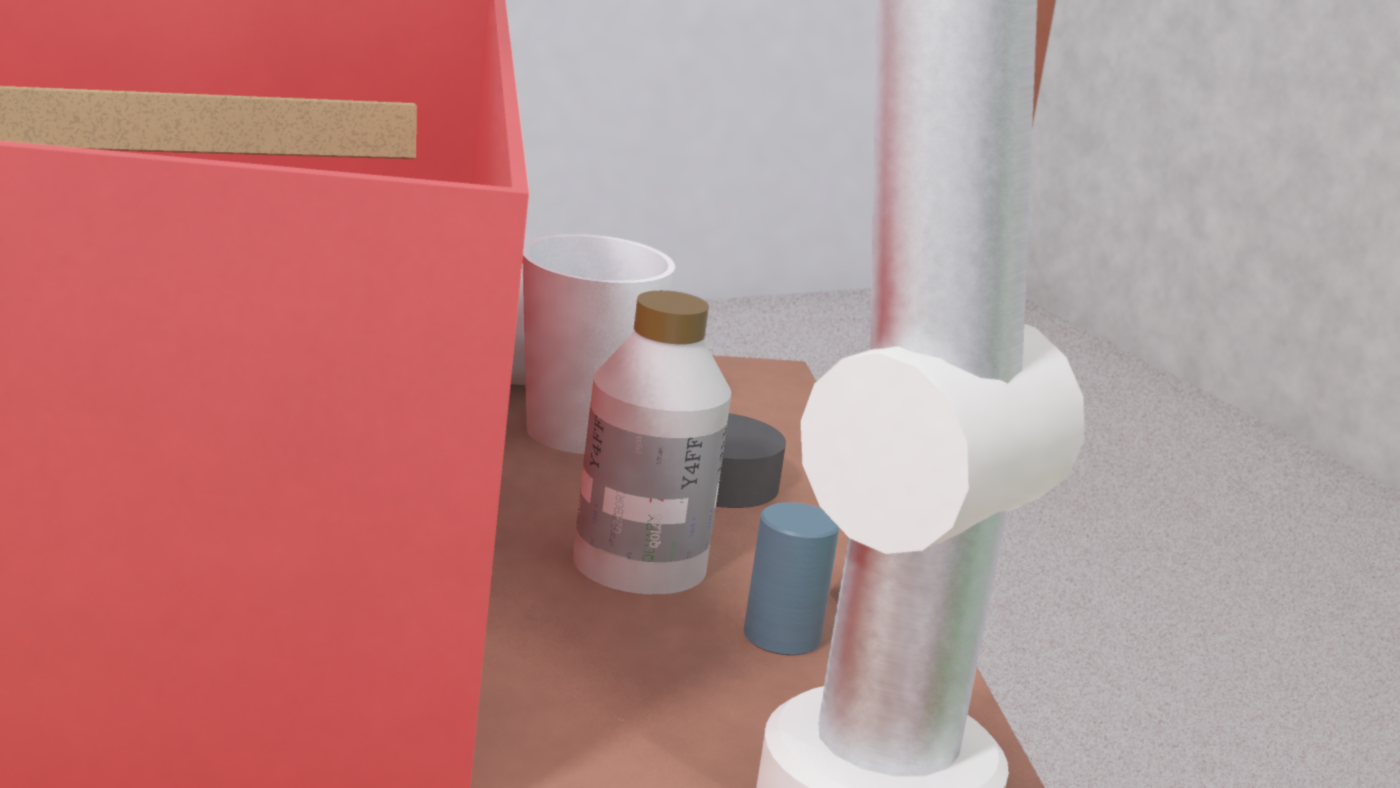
From where the camera sits, does the cylinder located at <790, 578> lie nearer than the cup located at <578, 323>? (Y/N)
=> Y
Does the spot at pixel <93, 488> lie farther from the camera than the bottle located at <653, 452>? (Y/N)
=> N
depth of the spot at pixel <0, 67>
=> It's about 964 millimeters away.
Distance between the cup located at <578, 323> and the bottle located at <653, 452> please
=> Close to 142 millimeters.
Find the depth of the spot at pixel <690, 284>.
=> It's roughly 3930 millimeters from the lens.
Distance of the cylinder located at <790, 578> relative to the spot at pixel <804, 294>?
=> It comes to 3273 millimeters.
